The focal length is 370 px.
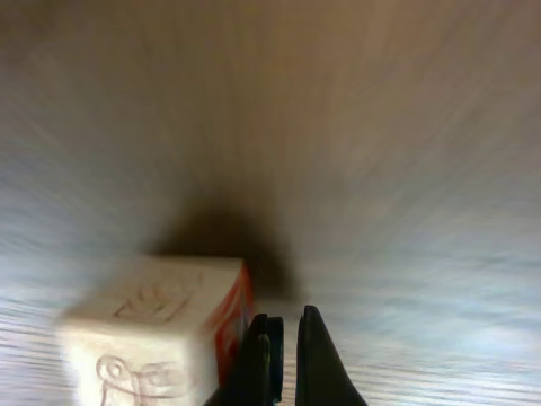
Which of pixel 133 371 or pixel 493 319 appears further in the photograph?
pixel 493 319

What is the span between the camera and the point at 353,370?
114 millimetres

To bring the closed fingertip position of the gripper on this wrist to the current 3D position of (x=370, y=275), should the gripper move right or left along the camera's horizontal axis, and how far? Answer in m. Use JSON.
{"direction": "right", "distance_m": 0.028}

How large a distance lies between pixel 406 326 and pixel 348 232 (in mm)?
36

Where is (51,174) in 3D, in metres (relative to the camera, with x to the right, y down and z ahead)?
(-0.059, -0.008, 0.098)

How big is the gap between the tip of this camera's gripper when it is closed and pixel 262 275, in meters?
0.017

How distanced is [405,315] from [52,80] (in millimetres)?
116

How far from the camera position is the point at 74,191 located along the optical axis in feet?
0.327

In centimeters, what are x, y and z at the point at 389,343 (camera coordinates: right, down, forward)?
(3.7, 4.3, 11.2)

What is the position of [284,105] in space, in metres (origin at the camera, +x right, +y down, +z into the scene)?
(0.004, -0.025, 0.093)

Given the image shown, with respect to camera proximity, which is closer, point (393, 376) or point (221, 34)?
point (221, 34)

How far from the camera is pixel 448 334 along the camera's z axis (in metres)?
0.111

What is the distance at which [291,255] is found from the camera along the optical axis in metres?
0.104

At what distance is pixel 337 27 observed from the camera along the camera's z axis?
0.089m

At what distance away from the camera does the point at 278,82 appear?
0.302ft

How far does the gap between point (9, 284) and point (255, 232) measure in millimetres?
74

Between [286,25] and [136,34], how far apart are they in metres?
0.037

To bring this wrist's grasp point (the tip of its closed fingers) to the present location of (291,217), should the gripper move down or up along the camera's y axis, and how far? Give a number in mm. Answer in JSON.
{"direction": "up", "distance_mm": 30}

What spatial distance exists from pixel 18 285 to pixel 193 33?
8.7cm

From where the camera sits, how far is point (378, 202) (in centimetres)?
10.0

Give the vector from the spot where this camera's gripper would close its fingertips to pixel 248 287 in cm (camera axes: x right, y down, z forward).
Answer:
(-0.7, -1.0, 0.7)

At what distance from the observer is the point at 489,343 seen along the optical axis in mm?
111

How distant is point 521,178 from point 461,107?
27mm

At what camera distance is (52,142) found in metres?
0.096
